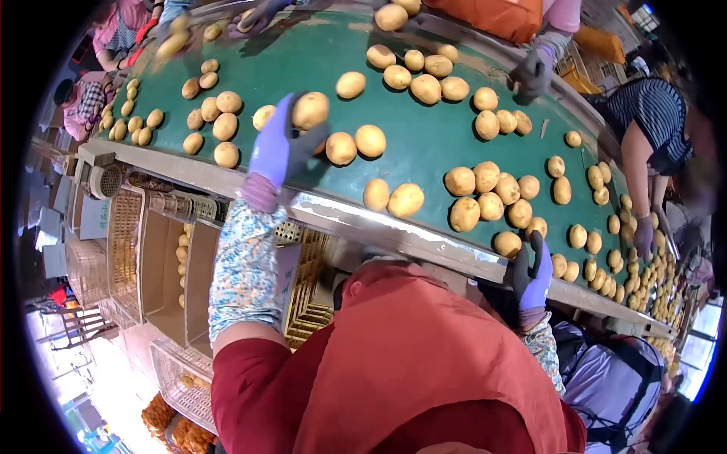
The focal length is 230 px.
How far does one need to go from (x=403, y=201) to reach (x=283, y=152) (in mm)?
206

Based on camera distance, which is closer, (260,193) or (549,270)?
(260,193)

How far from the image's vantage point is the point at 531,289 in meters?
0.324

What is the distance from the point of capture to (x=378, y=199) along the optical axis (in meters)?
0.377

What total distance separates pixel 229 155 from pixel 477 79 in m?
0.553

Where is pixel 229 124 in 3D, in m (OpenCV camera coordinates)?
(-0.290, -0.224, 0.356)

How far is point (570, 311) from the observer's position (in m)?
1.086

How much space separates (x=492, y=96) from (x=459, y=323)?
1.434ft

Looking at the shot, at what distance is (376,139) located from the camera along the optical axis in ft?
1.200

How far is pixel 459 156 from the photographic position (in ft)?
1.356

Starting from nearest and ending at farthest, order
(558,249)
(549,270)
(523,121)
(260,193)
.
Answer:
(260,193)
(549,270)
(523,121)
(558,249)

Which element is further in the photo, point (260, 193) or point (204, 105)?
point (204, 105)

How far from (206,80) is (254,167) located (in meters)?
0.375

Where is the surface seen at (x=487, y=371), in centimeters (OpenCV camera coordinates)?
(11.6, 13.8, 19.0)

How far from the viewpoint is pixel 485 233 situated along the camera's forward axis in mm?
433

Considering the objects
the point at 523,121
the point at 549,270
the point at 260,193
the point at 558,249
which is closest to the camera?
the point at 260,193

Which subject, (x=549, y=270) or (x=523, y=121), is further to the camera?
(x=523, y=121)

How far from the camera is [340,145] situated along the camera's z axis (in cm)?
36.1

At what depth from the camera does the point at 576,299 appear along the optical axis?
392 mm

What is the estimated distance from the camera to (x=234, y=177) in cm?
35.4

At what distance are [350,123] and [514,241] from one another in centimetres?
39.3

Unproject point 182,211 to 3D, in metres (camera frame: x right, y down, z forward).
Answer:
(-0.777, -0.105, 0.696)

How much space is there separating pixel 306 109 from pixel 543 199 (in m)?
0.509
